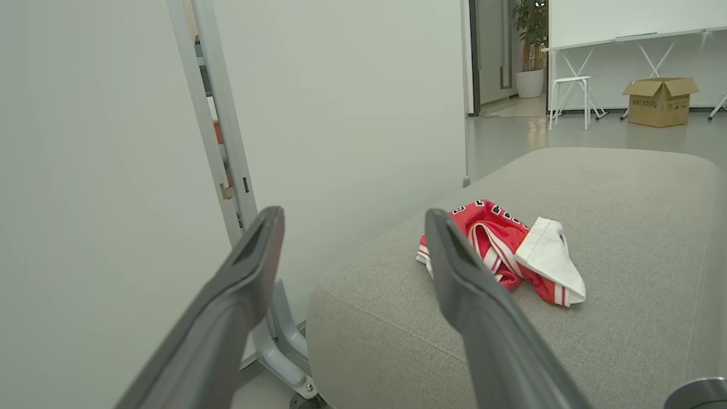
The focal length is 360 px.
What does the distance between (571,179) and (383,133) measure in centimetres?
51.0

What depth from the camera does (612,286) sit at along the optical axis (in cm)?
49.7

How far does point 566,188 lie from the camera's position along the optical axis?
0.85 m

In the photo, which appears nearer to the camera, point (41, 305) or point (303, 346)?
point (41, 305)

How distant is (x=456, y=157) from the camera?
4.621 feet

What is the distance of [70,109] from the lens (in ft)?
1.77

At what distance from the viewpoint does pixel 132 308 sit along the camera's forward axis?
2.112 ft

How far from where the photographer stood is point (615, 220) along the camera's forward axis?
2.194ft

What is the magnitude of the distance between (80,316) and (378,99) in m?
0.87

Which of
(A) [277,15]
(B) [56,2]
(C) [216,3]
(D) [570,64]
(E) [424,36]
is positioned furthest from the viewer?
(D) [570,64]

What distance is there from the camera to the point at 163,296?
26.97 inches

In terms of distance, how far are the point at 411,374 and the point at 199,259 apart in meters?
0.49

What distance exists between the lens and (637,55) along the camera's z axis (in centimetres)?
318.0

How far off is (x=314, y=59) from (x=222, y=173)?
0.36m

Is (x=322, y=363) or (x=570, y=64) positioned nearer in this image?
(x=322, y=363)

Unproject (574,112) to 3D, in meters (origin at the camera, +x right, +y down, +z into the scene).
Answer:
(2.130, -0.931, 3.696)

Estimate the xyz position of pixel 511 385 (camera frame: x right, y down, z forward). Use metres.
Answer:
(0.025, 0.030, 0.061)
